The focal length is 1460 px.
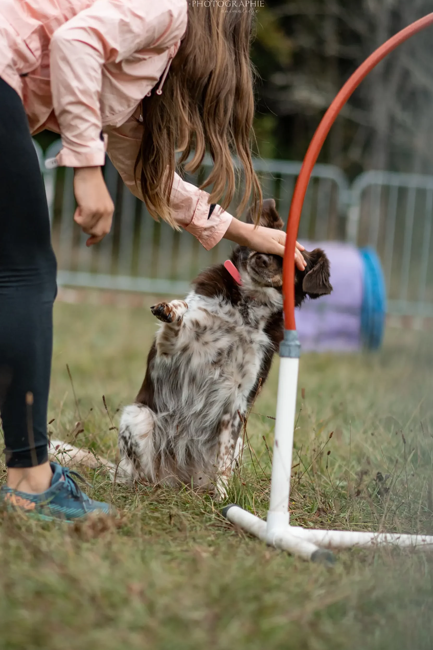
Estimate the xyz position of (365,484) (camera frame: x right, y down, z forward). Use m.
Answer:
(0.57, 0.62, 5.62)

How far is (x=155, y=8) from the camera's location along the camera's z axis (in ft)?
13.0

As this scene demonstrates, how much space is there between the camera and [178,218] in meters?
5.42

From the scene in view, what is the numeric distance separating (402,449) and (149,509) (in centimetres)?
196

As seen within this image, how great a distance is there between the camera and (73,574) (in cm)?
327

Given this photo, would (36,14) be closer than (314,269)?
Yes

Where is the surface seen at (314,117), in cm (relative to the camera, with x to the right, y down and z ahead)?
(219, -462, 3241)

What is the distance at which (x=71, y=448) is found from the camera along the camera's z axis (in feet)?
19.7

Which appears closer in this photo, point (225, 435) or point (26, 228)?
point (26, 228)

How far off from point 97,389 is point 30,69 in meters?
6.42

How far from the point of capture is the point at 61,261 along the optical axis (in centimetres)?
2113

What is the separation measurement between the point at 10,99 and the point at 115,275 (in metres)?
17.5

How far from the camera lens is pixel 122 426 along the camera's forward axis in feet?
21.9

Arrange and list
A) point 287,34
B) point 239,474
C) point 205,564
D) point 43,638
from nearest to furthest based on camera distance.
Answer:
point 43,638, point 205,564, point 239,474, point 287,34

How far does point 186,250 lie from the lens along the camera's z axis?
22.0m

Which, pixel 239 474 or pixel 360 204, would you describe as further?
pixel 360 204

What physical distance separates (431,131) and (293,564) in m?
22.5

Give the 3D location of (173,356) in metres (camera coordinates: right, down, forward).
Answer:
(-0.20, 0.15, 6.76)

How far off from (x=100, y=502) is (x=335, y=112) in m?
1.44

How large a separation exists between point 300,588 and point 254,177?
1.82m

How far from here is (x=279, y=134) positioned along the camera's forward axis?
33316 mm

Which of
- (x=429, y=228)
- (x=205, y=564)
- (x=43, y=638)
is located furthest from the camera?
(x=429, y=228)

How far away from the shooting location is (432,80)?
2492cm
